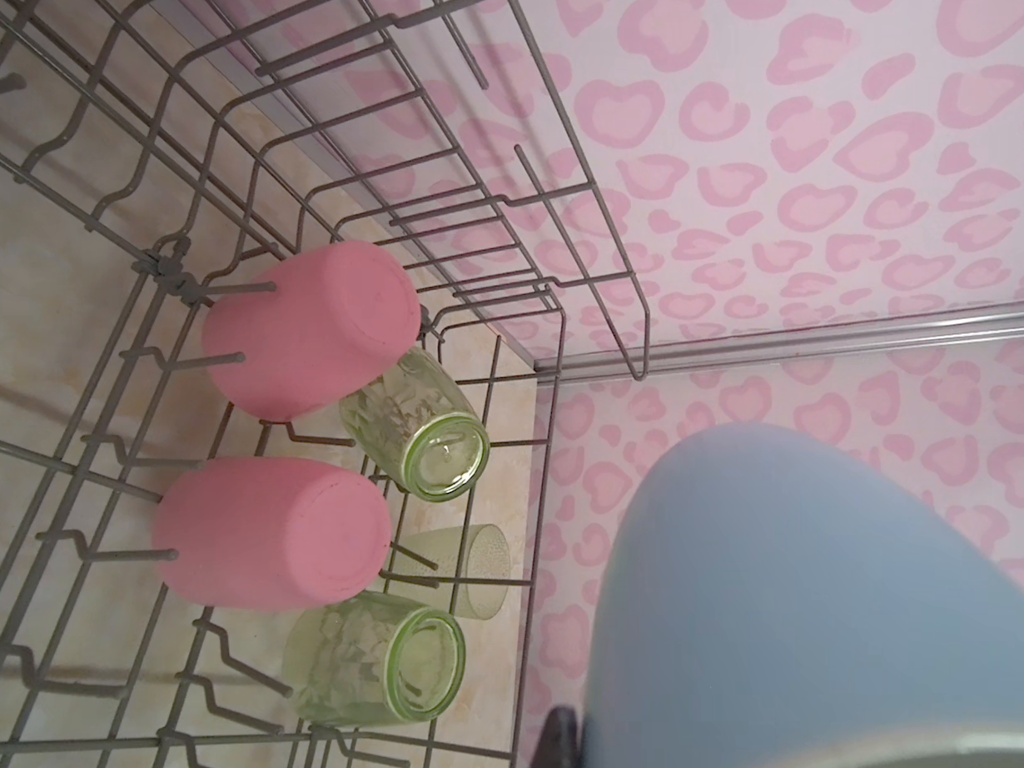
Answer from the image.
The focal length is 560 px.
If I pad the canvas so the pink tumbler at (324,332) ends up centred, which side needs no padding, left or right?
right
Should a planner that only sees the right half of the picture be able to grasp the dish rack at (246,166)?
no
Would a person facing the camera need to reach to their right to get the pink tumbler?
yes
